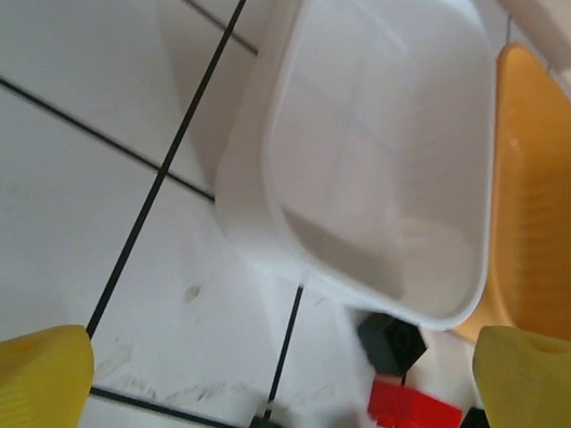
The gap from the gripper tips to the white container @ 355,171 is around 208 mm.
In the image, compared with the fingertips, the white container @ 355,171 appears higher.
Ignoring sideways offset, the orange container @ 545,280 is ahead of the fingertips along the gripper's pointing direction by 229 mm.
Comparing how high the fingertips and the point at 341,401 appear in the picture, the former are higher.
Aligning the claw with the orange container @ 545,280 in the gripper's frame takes 232 mm to the right and 162 mm down.
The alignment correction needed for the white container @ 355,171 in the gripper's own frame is 52 mm to the right and 46 mm down.
